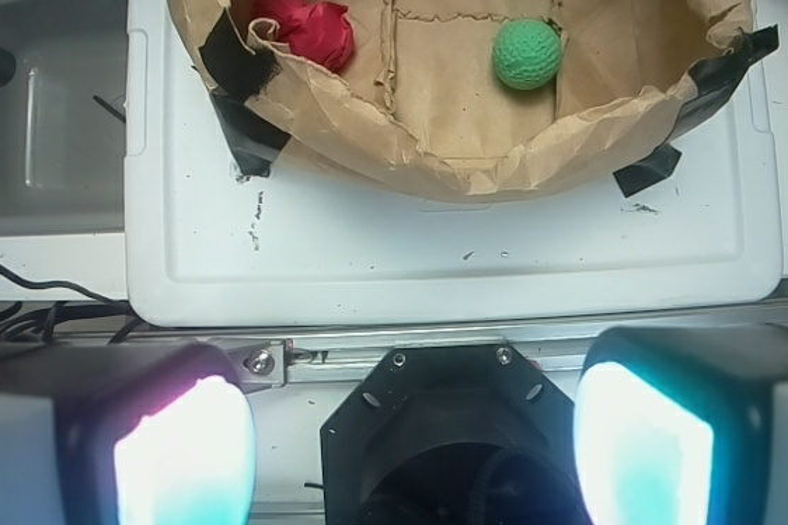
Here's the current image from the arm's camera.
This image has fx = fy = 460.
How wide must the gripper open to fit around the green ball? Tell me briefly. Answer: Roughly 38 mm.
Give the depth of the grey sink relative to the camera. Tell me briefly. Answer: 353 mm from the camera.
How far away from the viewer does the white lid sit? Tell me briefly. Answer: The white lid sits about 283 mm away.
